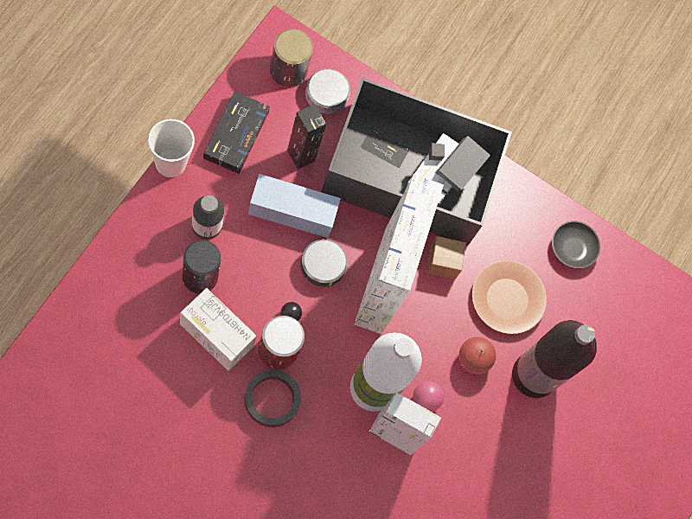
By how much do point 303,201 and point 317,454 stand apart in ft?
1.521

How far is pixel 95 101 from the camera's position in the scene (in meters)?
3.310

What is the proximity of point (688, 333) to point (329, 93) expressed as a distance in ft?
2.726

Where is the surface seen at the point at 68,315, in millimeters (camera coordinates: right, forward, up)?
(-500, 2379, -101)

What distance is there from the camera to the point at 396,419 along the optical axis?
2.226 meters

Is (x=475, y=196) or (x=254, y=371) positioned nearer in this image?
(x=254, y=371)

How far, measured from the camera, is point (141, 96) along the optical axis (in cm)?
333.1

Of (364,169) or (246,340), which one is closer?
(246,340)

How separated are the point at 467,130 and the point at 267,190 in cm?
40.4

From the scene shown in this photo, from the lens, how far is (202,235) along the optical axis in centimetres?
244.0

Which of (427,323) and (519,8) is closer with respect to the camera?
(427,323)

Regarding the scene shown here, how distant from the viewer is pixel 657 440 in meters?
2.461

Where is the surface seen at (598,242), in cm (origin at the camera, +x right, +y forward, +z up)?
(48.6, 254.0, 3.2)

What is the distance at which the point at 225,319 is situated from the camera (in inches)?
91.91

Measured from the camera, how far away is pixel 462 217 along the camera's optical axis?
2.413m

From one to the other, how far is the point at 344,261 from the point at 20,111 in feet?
3.986

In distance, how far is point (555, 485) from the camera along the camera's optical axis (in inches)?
94.79
